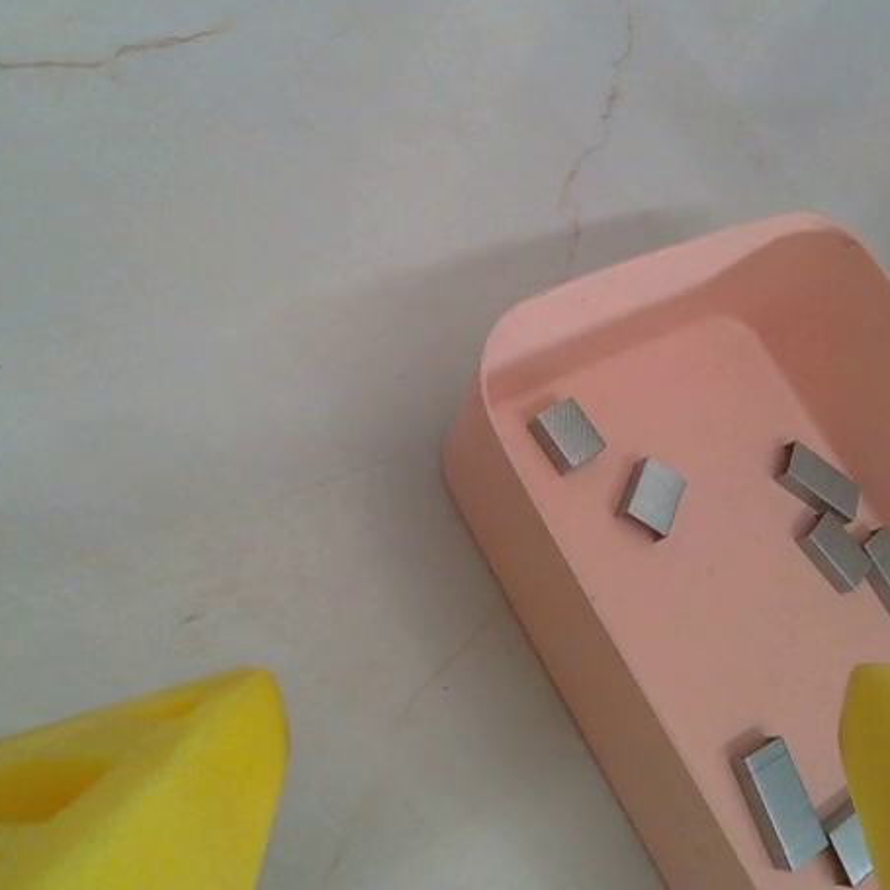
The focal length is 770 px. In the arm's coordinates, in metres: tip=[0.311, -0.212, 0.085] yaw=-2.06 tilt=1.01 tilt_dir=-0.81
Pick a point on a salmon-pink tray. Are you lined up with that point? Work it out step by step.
Salmon-pink tray: at (570, 578)
Spot straight below the gripper: (403, 752)
Offset right in the image ~ 0.017 m
Offset up in the image ~ 0.026 m
Image right, in the arm's axes = (cos(yaw), sin(yaw)) = (cos(-2.06), sin(-2.06)) = (-0.470, -0.883)
Image up, in the arm's axes = (-sin(yaw), cos(yaw)) = (0.883, -0.470)
Move = offset right * image right + offset up * image up = 0.017 * (-0.470, -0.883) + 0.026 * (0.883, -0.470) = (0.015, -0.027) m
Goal = tip + move = (0.311, -0.212) + (0.015, -0.027) = (0.326, -0.239) m
Distance to move = sqrt(0.015**2 + (-0.027)**2) = 0.031 m
Lined up (within 0.02 m)? 0.031 >= 0.02, so no
